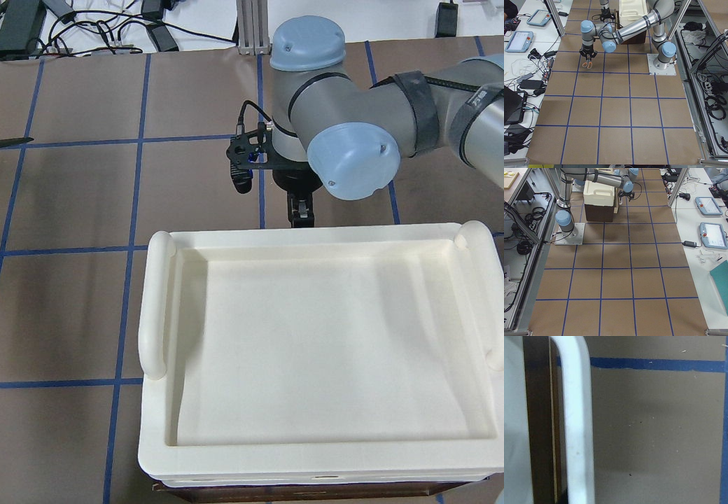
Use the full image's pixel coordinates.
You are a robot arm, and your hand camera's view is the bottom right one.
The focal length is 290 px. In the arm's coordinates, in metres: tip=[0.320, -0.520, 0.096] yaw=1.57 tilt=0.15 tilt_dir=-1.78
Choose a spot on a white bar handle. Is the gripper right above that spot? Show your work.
White bar handle: pixel (577, 415)
Where the gripper would land: (681, 435)
Offset right in the image ≈ -0.038 m
Offset up in the image ≈ 0.045 m
Image right, in the arm's axes = (cos(yaw), sin(yaw)) = (cos(1.57), sin(1.57)) = (0.001, 1.000)
Image up, in the arm's axes = (-sin(yaw), cos(yaw)) = (-1.000, 0.001)
Move = offset right × image right + offset up × image up = -0.038 × (0.001, 1.000) + 0.045 × (-1.000, 0.001) = (-0.045, -0.038) m
Goal = tip + move = (0.320, -0.520) + (-0.045, -0.038) = (0.275, -0.558) m
Distance to move = √((-0.045)² + (-0.038)²) = 0.059 m
Lined up (within 0.02 m)? 0.059 ≥ 0.02, so no
